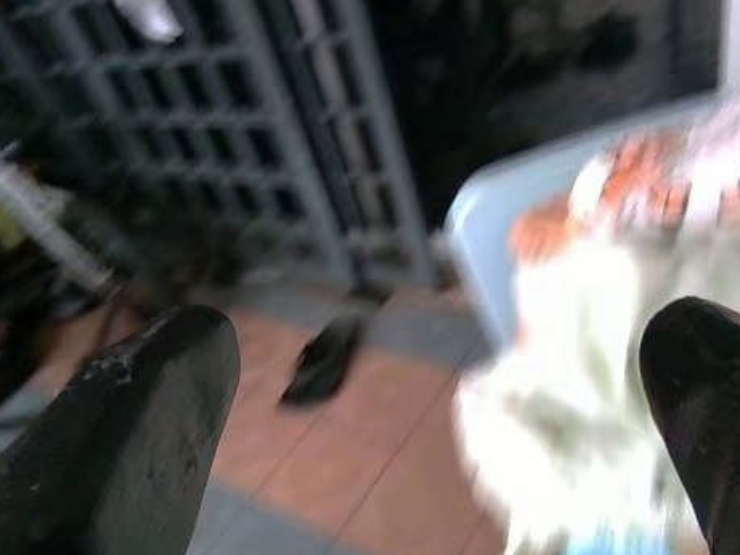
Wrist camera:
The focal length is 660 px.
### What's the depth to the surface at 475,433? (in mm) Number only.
327

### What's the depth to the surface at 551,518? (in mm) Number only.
283

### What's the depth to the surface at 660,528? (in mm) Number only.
248

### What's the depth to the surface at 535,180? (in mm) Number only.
456

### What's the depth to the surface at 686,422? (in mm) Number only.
85

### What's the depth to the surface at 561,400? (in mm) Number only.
283

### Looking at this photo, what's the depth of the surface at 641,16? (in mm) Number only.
950

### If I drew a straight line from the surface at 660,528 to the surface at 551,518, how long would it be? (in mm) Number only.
49

